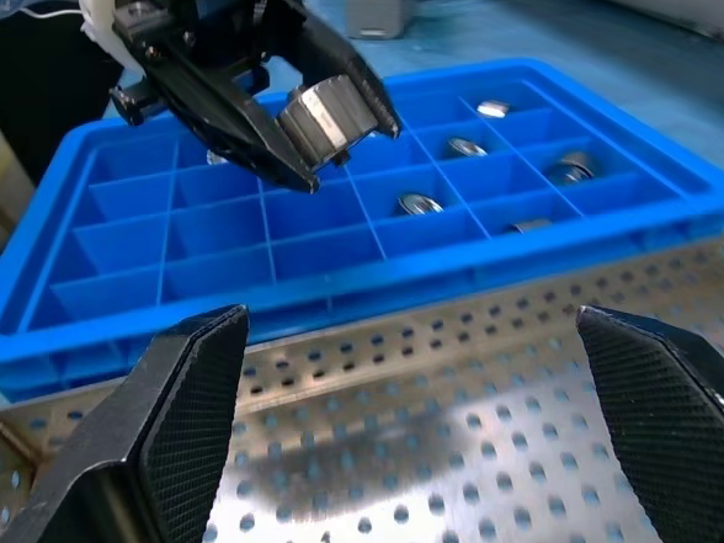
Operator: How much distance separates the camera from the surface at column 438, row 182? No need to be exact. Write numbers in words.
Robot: thirty centimetres
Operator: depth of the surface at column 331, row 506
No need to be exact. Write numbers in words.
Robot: nineteen centimetres
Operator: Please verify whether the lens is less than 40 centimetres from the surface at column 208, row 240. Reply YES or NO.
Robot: YES
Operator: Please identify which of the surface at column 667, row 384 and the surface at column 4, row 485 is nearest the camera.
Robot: the surface at column 667, row 384
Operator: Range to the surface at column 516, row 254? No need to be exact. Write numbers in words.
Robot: twenty-one centimetres
